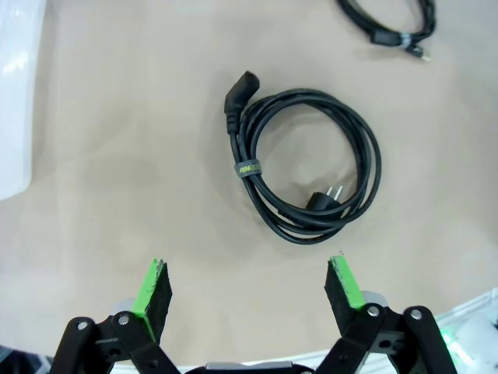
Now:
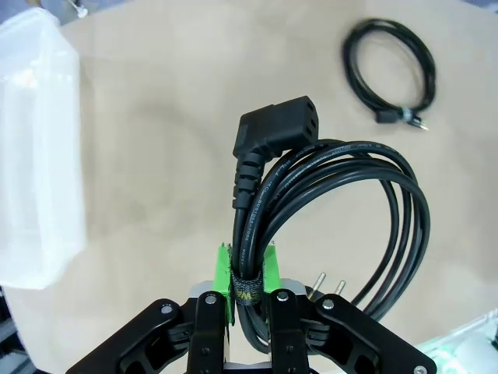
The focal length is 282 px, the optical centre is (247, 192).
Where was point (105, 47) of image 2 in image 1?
out of view
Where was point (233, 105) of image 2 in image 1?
[204, 19]
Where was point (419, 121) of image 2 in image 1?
[420, 51]
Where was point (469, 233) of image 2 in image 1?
[480, 187]
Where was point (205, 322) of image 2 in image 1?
on the gripper
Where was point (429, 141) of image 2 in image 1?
[431, 75]
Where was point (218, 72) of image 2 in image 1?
out of view
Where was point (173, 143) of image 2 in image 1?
[133, 61]
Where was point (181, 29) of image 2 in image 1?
out of view
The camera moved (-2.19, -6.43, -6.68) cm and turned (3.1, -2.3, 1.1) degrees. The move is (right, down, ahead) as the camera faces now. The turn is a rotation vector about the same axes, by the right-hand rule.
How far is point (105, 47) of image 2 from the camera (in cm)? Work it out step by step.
In image 1: out of view, so can't triangulate
Estimated depth ≈ 33.5 cm
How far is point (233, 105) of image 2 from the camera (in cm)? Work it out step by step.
In image 1: (204, 19)
Lens distortion: too large to triangulate
Estimated depth ≈ 34.4 cm
